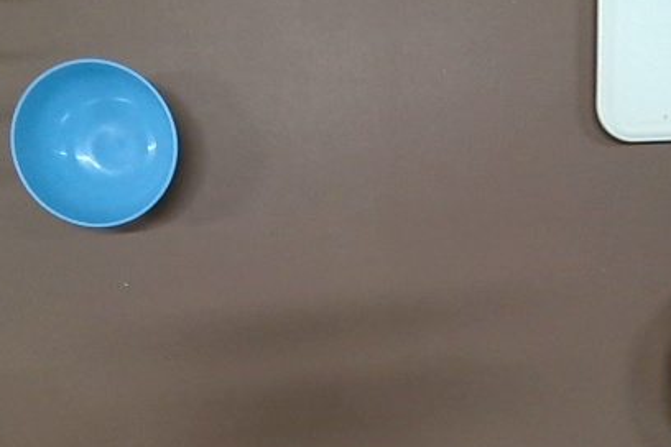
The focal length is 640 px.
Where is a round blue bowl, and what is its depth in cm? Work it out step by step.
Pixel: (96, 133)
Endpoints: (94, 59), (94, 225)
Span in the image = 225 - 59 = 166 px
Physical span ~ 13.5 cm
Depth = focal length * physical span / span in the image = 640 * 13.5 / 166 = 52.0 cm
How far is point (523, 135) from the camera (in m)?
0.570
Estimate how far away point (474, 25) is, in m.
0.556
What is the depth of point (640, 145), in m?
0.573
